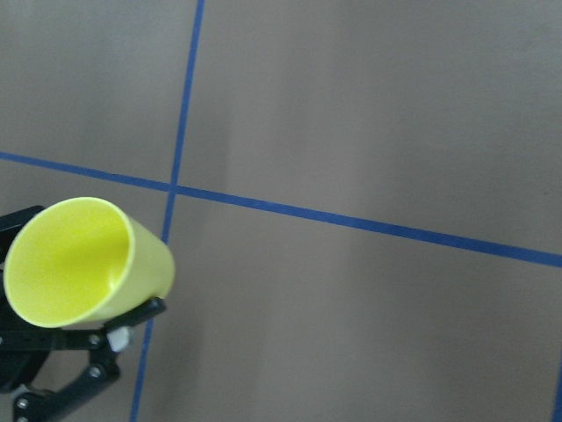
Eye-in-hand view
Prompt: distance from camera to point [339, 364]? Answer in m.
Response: It's 0.385 m away.

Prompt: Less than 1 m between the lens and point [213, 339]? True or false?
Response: true

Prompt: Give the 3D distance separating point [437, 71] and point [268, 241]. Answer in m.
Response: Straight line: 0.227 m.

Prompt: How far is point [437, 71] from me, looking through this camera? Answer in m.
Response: I'd estimate 0.366 m.

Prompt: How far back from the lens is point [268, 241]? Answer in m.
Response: About 0.419 m from the camera.

